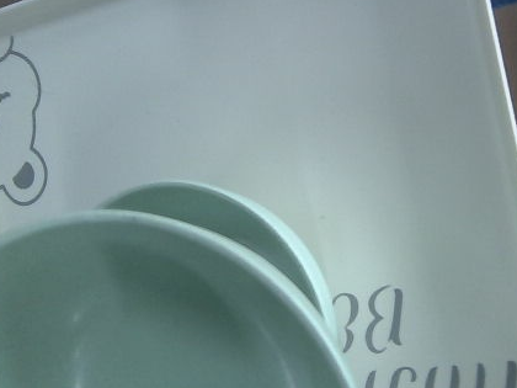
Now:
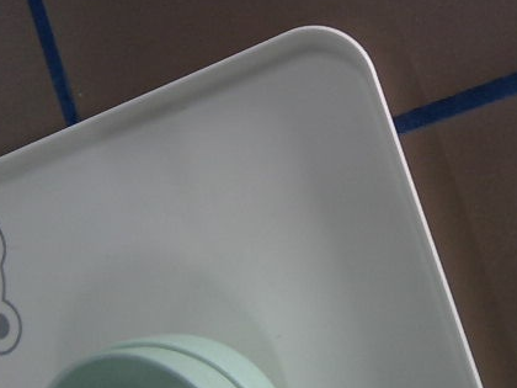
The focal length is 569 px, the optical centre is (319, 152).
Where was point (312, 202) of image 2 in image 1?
[378, 75]
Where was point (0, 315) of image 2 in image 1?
[26, 164]
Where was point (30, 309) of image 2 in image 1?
[58, 161]
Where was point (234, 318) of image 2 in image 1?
[274, 192]
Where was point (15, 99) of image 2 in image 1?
out of view
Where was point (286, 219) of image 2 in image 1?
[346, 91]
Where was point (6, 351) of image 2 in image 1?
[28, 202]
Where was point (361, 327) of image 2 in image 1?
[412, 216]
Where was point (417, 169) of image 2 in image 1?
[504, 49]
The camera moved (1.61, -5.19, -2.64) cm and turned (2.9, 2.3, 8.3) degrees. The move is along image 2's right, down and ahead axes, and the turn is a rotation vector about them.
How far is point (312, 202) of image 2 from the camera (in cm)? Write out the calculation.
Match in image 1: (378, 75)
Lens distortion: small
Without the rotation = (378, 75) rotated by (-2.9, -2.3, -8.3) degrees = (345, 98)
Parallax in y = 98 - 202 = -104 px
Pixels from centre = 98 - 152 = -54 px
Depth = (focal length * move down - pixels from centre * move ahead) / parallax = (569 * (-5.19) - (-54) * (-2.64)) / (-104) = (-2953.11 - 142.56) / (-104) = -3095.67 / (-104) = 29.8 cm
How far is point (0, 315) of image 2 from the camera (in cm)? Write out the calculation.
Match in image 1: (26, 164)
Lens distortion: small
Without the rotation = (26, 164) rotated by (-2.9, -2.3, -8.3) degrees = (2, 238)
Parallax in y = 238 - 315 = -77 px
Pixels from centre = 238 - 152 = 86 px
Depth = (focal length * move down - pixels from centre * move ahead) / parallax = (569 * (-5.19) - 86 * (-2.64)) / (-77) = (-2953.11 - (-227.04)) / (-77) = -2726.07 / (-77) = 35.4 cm
